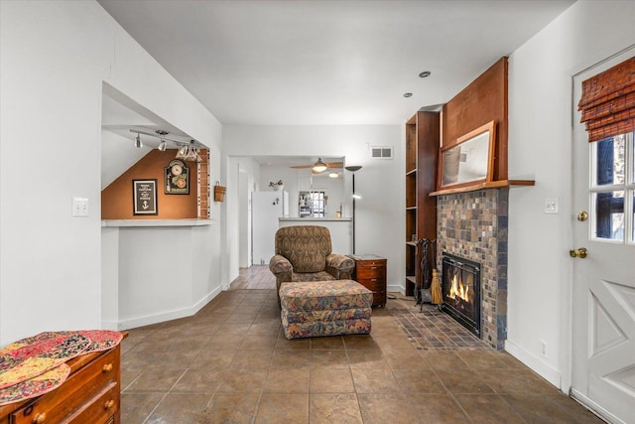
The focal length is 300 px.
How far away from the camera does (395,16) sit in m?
2.04

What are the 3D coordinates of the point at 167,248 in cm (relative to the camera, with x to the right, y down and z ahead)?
(-166, 40, 327)

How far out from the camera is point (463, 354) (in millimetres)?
2461

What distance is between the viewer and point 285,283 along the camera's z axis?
3.25 m

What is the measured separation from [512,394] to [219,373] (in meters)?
1.99

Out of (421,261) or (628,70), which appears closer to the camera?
(628,70)

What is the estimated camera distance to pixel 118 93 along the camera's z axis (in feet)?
7.21

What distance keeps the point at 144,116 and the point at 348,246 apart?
324 centimetres

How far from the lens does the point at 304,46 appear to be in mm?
2402

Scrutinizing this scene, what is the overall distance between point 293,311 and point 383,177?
272 centimetres

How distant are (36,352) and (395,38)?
2.78 meters

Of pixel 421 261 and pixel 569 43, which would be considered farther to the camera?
pixel 421 261

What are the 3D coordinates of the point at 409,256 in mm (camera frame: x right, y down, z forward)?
(1332, 648, 4312)

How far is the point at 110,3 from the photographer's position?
191 centimetres

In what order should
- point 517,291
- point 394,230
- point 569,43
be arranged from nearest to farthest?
1. point 569,43
2. point 517,291
3. point 394,230

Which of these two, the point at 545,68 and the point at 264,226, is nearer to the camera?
the point at 545,68

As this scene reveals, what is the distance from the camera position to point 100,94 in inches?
77.4

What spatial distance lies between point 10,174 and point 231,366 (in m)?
1.80

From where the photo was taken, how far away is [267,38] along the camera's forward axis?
7.52ft

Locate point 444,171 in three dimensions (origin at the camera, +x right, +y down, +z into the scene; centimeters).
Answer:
(152, -49, 358)

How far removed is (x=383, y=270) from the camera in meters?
3.73

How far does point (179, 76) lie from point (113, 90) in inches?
38.2

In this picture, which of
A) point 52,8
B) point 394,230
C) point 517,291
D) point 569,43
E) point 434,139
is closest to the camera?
point 52,8
